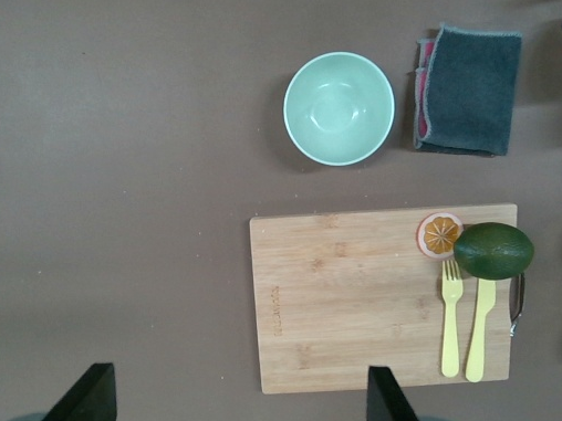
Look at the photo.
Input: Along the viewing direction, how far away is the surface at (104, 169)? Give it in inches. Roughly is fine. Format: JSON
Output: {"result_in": 21}
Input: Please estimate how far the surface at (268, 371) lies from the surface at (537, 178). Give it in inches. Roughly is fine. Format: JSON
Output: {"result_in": 17}
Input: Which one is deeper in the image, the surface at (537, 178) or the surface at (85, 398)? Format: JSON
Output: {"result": "surface at (537, 178)"}
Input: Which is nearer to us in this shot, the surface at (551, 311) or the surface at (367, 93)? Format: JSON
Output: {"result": "surface at (367, 93)"}
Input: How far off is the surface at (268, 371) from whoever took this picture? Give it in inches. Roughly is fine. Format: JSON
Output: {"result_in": 22}
